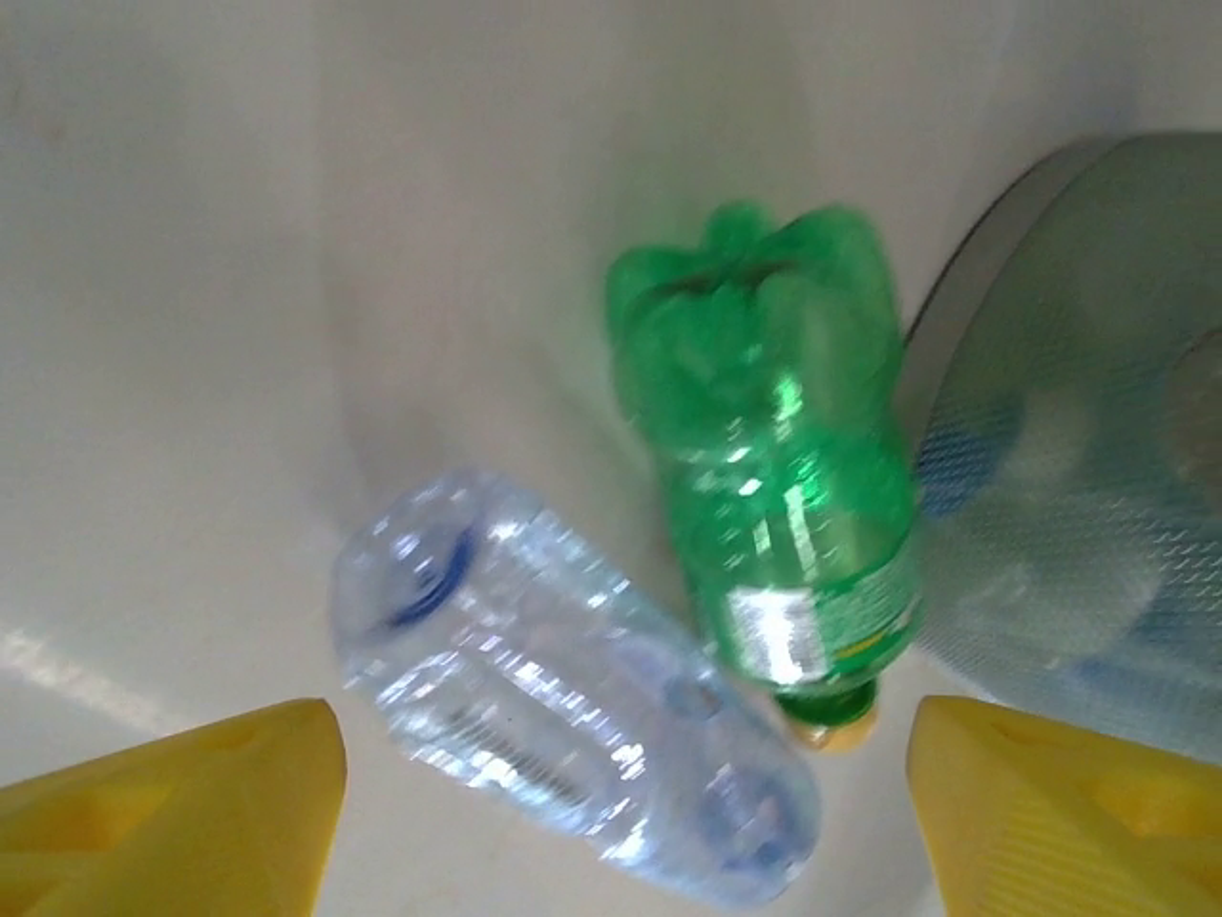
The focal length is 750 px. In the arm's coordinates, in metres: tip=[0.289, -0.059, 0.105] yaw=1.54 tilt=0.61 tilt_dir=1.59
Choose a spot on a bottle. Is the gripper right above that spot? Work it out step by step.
Bottle: pixel (757, 348)
Spot straight below the gripper: (464, 570)
Gap right in the picture ≈ 0.057 m
Gap up in the picture ≈ 0.031 m
Picture right, in the arm's axes = (cos(yaw), sin(yaw)) = (cos(1.54), sin(1.54)) = (0.031, 1.000)
Picture up, in the arm's axes = (-sin(yaw), cos(yaw)) = (-1.000, 0.031)
Move = gap right × picture right + gap up × picture up = 0.057 × (0.031, 1.000) + 0.031 × (-1.000, 0.031) = (-0.029, 0.058) m
New position = tip + move = (0.289, -0.059) + (-0.029, 0.058) = (0.260, -0.001) m
Length of the move = √((-0.029)² + 0.058²) = 0.065 m
Lined up (within 0.02 m)? 0.065 ≥ 0.02, so no
